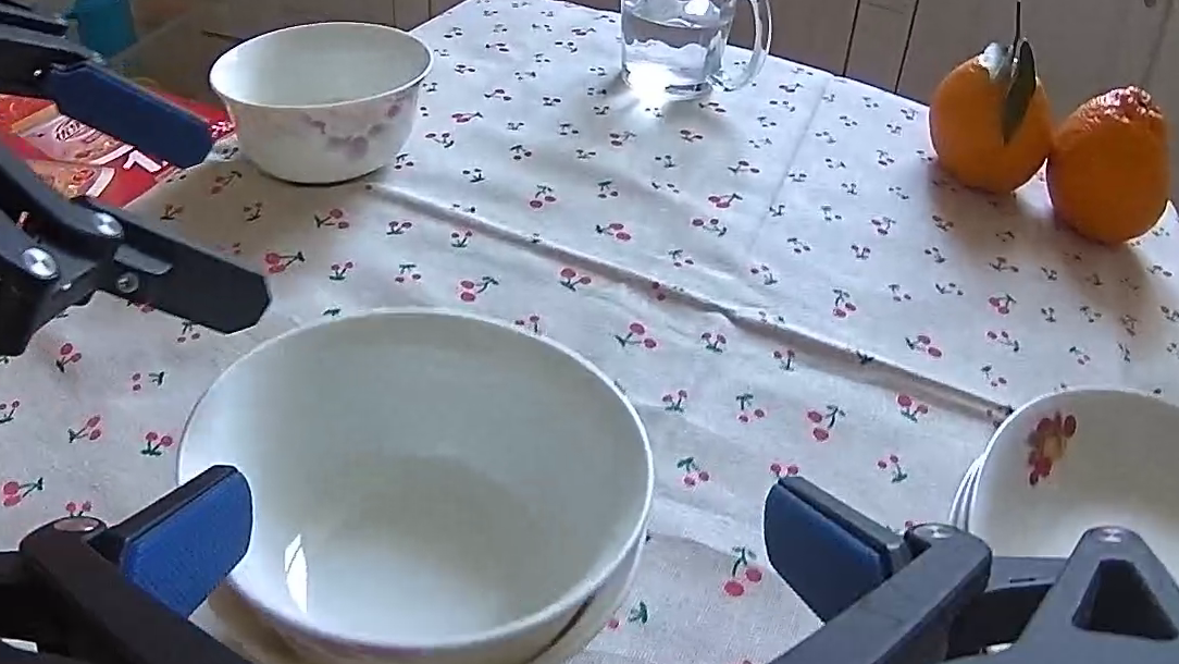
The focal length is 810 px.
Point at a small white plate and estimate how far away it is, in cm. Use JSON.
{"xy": [1079, 460], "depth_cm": 23.1}
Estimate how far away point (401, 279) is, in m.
0.34
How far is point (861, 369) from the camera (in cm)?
30.3
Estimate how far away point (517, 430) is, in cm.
20.1
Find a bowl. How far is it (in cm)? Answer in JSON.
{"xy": [311, 73], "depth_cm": 41.8}
